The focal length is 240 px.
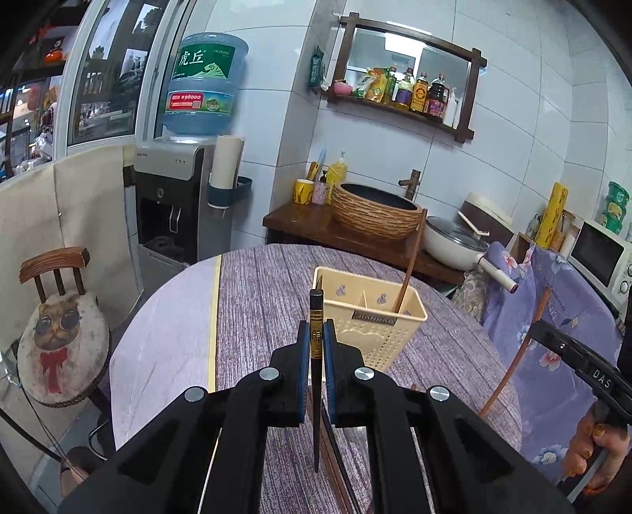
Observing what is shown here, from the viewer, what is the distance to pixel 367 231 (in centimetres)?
85.7

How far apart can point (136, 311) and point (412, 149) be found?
151.6cm

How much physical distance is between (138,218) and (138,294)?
0.365 meters

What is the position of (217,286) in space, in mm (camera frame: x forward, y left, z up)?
(463, 204, -44)

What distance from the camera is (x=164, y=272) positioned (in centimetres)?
80.6

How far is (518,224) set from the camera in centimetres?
102.2

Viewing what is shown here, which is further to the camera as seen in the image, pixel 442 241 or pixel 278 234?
pixel 278 234

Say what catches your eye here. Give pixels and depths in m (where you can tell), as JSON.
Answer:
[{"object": "black chopstick", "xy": [316, 308]}, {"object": "water dispenser", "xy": [178, 206]}, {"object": "table", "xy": [261, 289], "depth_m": 0.491}, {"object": "woven basin", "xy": [375, 214], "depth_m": 0.803}, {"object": "white pan", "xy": [454, 241], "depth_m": 0.744}, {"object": "cream plastic utensil caddy", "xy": [379, 328], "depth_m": 0.272}]

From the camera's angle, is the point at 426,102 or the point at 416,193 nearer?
the point at 426,102

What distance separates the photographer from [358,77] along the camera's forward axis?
928 mm

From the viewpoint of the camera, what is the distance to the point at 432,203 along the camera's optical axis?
112.4 centimetres

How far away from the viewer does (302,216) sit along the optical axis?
3.102ft

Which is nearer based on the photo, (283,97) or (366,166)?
(283,97)

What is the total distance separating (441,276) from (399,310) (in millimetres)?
588

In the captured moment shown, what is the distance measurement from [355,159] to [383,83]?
0.423m

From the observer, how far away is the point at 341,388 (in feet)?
0.243

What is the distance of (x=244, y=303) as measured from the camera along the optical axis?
1.460 ft

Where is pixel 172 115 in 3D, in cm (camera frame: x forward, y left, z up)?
(57.6, 47.3, 49.2)
